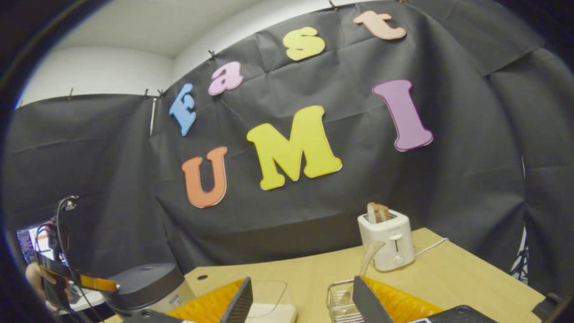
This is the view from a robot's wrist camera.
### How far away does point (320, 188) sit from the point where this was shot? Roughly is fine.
Approximately 777 mm

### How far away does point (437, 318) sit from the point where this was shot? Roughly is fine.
Approximately 46 mm

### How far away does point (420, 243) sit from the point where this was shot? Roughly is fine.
Approximately 562 mm

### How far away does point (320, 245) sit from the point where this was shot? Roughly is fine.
Approximately 757 mm

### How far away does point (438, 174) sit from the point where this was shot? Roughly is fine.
Approximately 616 mm

